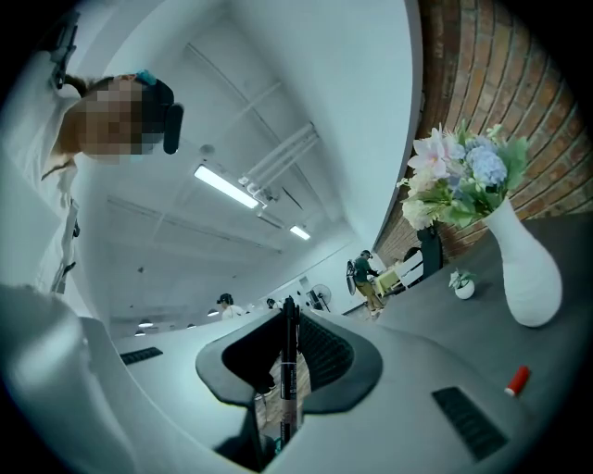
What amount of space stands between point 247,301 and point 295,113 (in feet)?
18.520

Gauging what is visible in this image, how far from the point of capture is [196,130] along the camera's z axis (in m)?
1.282

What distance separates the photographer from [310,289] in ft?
16.289

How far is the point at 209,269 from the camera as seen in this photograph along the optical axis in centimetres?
418.9

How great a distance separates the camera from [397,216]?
5.135ft

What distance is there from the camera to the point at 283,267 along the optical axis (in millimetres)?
5516

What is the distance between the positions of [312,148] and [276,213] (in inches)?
64.73

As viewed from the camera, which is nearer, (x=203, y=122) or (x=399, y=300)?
(x=399, y=300)

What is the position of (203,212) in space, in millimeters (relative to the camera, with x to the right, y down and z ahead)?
(-1854, -579, 2581)

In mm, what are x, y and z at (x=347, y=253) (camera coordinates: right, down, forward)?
(1943, 459, 4699)

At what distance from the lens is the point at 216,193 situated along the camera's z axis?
2364 mm

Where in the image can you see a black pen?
(288, 393)

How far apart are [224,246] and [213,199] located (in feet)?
5.670

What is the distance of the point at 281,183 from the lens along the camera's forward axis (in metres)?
2.641

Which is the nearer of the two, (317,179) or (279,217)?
(317,179)

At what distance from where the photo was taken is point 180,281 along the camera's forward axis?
3.659m

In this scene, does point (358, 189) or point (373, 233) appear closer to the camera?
point (358, 189)

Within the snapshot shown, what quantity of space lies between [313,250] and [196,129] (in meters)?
4.785
